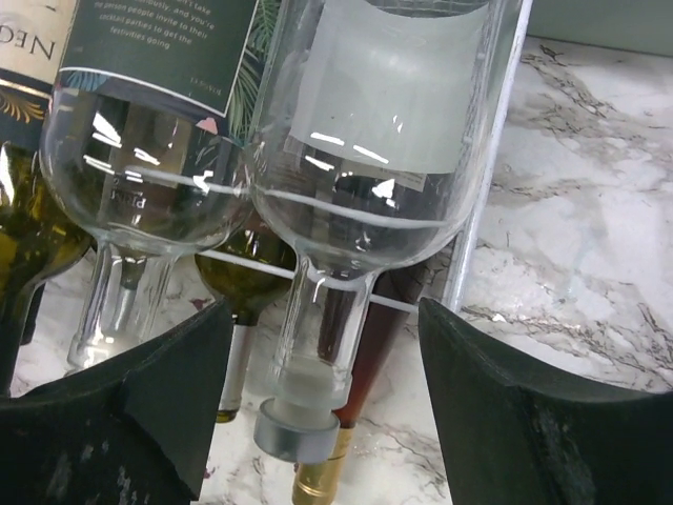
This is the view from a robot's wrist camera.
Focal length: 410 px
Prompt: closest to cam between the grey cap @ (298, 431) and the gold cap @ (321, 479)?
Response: grey cap

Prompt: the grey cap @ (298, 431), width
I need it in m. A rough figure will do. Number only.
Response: 0.02

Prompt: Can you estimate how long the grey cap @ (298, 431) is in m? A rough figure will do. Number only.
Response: 0.03

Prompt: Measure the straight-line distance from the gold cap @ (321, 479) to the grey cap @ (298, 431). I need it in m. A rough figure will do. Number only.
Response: 0.14

